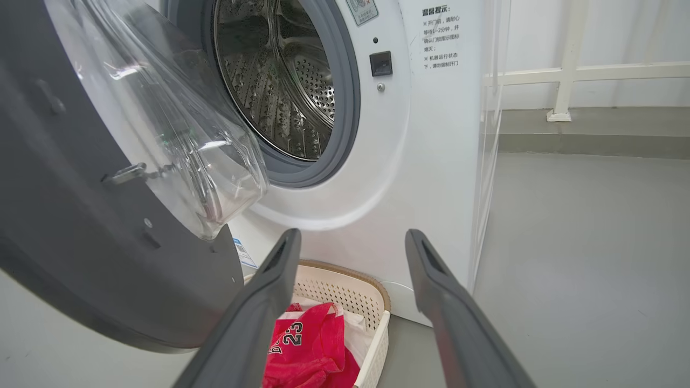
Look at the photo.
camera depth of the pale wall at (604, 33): 83 centimetres
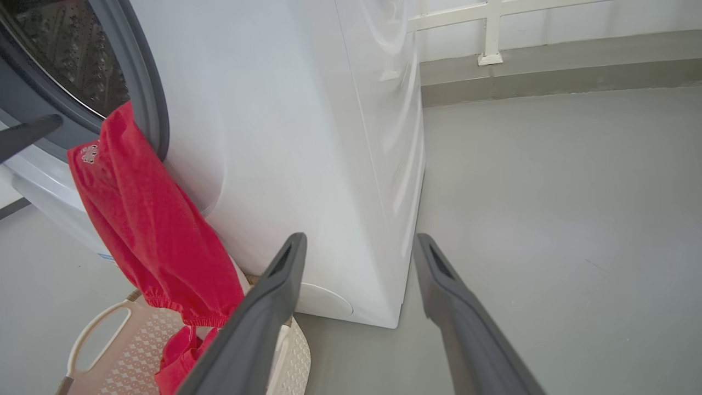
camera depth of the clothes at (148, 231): 26 centimetres
